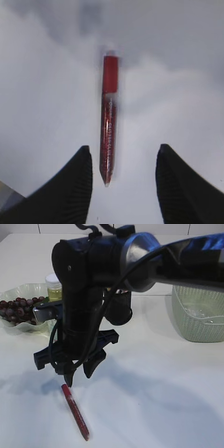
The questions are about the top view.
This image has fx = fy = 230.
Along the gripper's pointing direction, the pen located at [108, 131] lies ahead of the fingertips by 8.8 cm.
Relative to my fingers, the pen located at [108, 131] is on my left.
